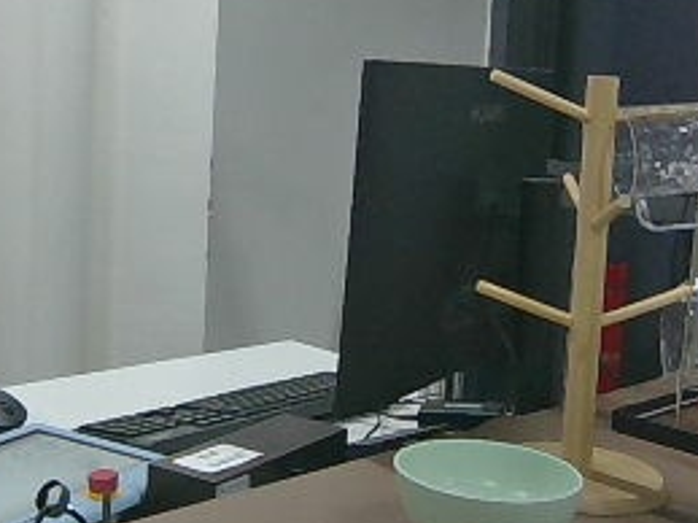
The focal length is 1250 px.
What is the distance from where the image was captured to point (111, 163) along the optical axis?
2.734 metres

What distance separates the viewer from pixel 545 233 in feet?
4.252

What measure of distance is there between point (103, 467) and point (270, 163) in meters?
1.504

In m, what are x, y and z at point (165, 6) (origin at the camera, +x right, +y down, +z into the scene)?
(-0.385, -0.535, 2.590)

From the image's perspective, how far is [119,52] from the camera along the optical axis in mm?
2688

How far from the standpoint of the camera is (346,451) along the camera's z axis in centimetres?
133.5

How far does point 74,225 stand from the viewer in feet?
9.063

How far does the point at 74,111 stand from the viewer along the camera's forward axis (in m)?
2.710

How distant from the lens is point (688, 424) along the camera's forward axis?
1248 mm

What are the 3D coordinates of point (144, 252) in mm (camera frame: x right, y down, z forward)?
(-445, -20, 2703)

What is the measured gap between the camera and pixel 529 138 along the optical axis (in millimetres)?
1413

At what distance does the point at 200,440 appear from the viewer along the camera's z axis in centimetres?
138.5

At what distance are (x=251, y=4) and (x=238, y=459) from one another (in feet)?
5.105

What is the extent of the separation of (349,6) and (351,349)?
180.8cm

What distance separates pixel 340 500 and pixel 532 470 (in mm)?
153

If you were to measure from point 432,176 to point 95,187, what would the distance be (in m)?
1.684

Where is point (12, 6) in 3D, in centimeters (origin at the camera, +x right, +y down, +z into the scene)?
(-75.3, -56.9, 273.6)
